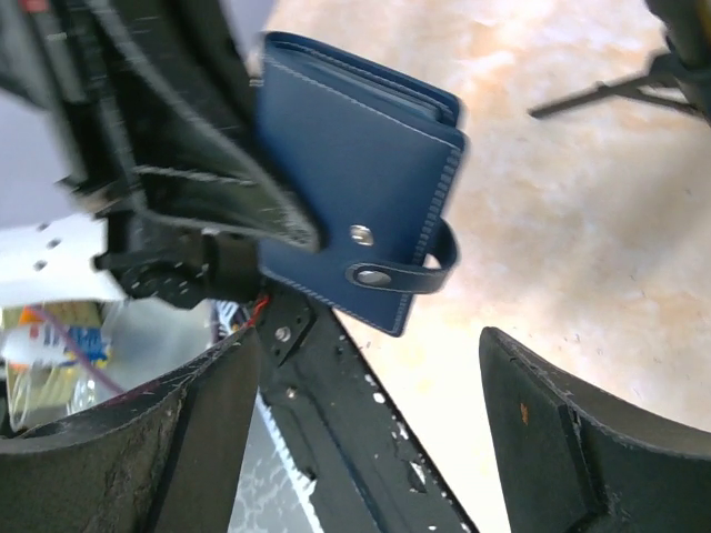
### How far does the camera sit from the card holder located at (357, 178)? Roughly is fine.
The camera is 16 centimetres from the card holder located at (357, 178).

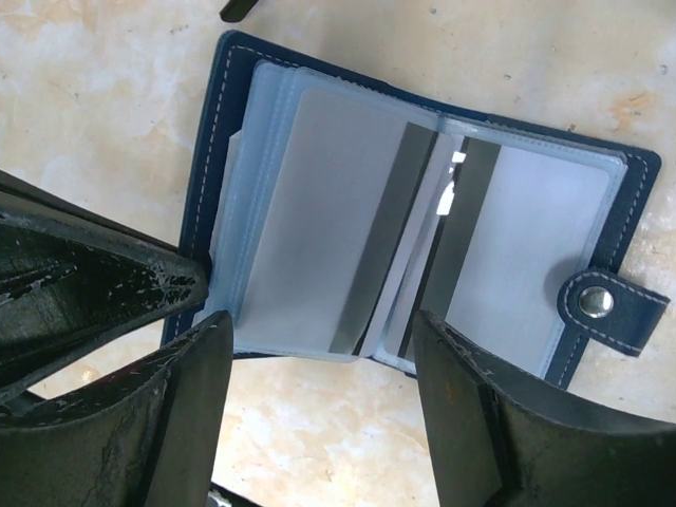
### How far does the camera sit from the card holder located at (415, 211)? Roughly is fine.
The camera is 15 centimetres from the card holder located at (415, 211).

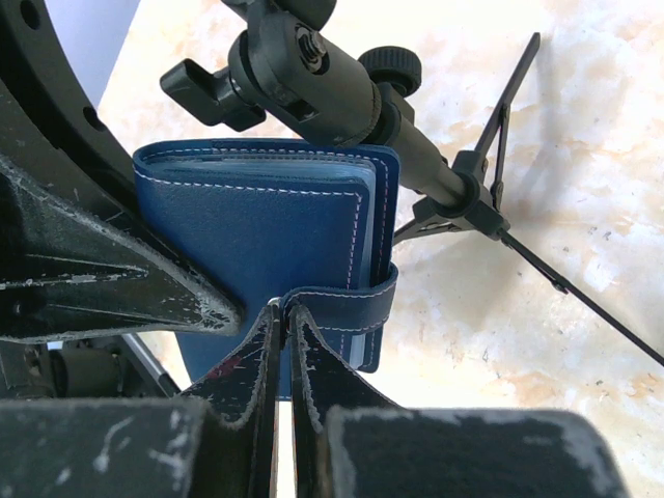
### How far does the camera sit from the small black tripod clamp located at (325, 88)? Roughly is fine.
The camera is 10 centimetres from the small black tripod clamp located at (325, 88).

